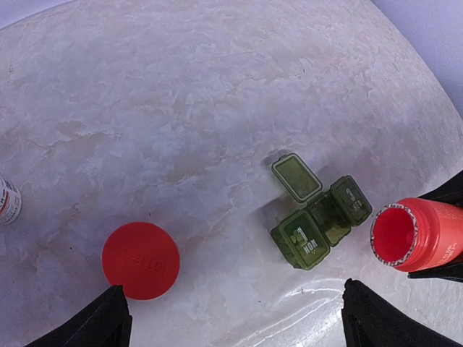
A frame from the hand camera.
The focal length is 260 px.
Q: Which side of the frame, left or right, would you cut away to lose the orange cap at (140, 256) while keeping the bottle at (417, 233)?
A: left
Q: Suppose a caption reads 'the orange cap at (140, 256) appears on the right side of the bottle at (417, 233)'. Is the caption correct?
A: no
